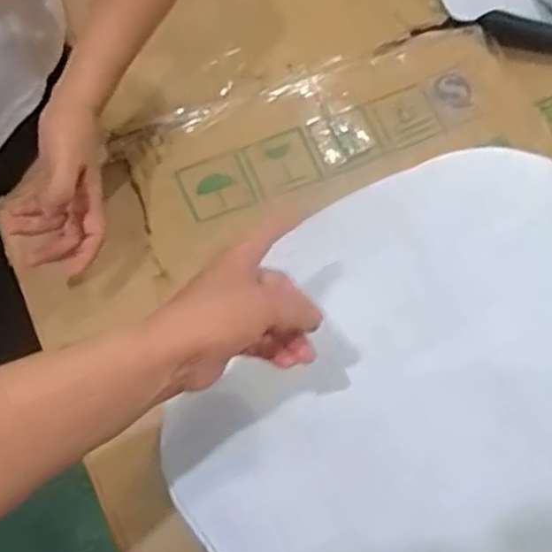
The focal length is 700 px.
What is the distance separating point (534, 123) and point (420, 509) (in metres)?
0.471

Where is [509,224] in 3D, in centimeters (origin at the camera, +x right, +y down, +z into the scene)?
(20.1, -4.2, 62.0)

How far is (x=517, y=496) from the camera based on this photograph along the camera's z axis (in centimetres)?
55.1

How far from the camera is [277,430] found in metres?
0.609

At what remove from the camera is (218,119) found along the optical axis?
30.57 inches

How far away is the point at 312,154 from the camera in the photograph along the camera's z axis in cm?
77.6

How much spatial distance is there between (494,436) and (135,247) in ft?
1.266

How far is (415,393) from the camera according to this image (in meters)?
0.606

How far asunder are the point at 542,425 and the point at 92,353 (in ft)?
1.247

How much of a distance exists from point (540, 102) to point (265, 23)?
0.325 meters

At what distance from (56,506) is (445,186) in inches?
38.36

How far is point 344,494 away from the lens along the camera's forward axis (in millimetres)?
579

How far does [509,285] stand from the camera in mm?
613

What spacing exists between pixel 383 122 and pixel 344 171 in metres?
0.072

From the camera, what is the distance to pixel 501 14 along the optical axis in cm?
83.9

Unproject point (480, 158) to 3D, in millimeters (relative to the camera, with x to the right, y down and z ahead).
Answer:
(190, -106, 673)

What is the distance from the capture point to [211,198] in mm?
738

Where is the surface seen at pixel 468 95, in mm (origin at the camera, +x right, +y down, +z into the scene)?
(213, -197, 809)
